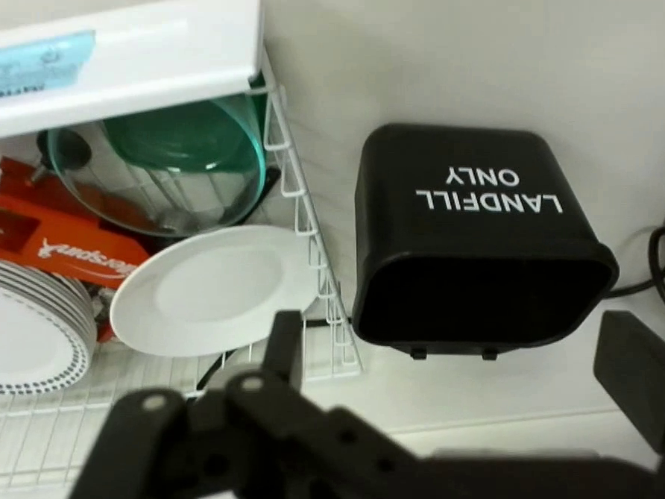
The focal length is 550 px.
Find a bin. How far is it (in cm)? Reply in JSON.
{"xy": [475, 227], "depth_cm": 39.0}
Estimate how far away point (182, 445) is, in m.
0.108
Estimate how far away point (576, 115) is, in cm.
48.9
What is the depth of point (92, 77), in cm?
29.5
